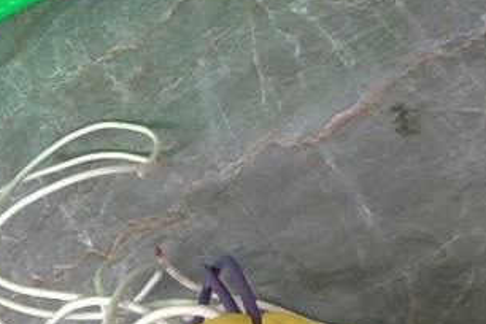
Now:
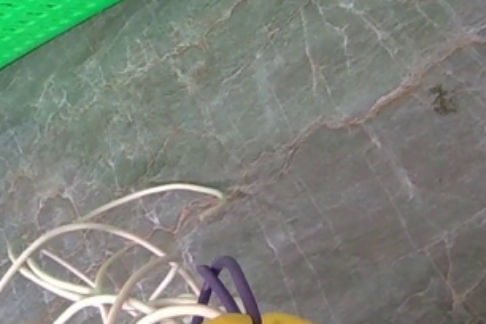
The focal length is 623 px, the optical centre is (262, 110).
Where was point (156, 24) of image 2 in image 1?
[88, 24]
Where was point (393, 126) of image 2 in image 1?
[349, 146]
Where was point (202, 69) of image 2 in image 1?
[139, 75]
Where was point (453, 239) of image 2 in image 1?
[415, 273]
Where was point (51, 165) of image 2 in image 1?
out of view
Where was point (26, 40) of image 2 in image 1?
out of view
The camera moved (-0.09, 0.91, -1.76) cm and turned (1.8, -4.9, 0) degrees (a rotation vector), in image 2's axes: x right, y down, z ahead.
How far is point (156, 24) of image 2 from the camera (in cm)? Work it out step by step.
Same point in image 1: (88, 24)
Lens distortion: small
With the camera's turn undone = (88, 24) rotated by (-1.8, 4.9, 0) degrees = (145, 45)
Parallax in y = 45 - 24 = 21 px
Pixels from centre = 45 - 110 = -65 px
Depth = (focal length * move down - pixels from centre * move ahead) / parallax = (623 * 0.91 - (-65) * (-1.76)) / 21 = (566.93 - 114.4) / 21 = 452.53 / 21 = 21.5 cm
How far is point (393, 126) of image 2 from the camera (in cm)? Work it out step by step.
Same point in image 1: (349, 146)
Lens distortion: small
With the camera's turn undone = (349, 146) rotated by (-1.8, 4.9, 0) degrees = (404, 166)
Parallax in y = 166 - 126 = 40 px
Pixels from centre = 166 - 110 = 56 px
Depth = (focal length * move down - pixels from centre * move ahead) / parallax = (623 * 0.91 - 56 * (-1.76)) / 40 = (566.93 - (-98.56)) / 40 = 665.49 / 40 = 16.6 cm
